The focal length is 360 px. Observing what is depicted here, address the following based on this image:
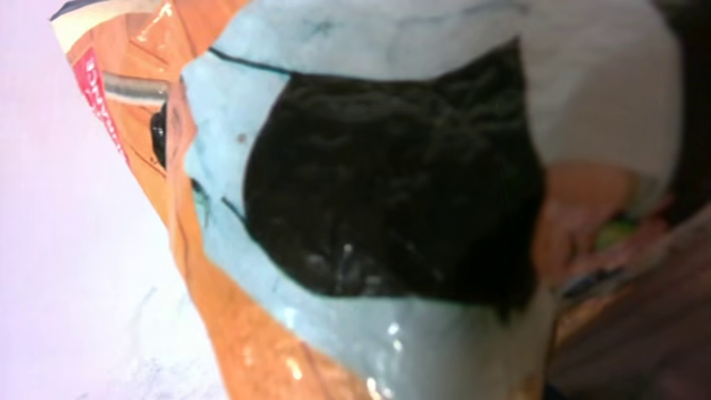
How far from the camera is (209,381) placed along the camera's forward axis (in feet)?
0.669

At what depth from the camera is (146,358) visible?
20.2 centimetres

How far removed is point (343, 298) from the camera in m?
0.056

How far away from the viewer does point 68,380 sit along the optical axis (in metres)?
0.199

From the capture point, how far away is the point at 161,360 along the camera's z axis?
20.2 centimetres

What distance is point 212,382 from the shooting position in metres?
0.204

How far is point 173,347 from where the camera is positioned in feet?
0.664
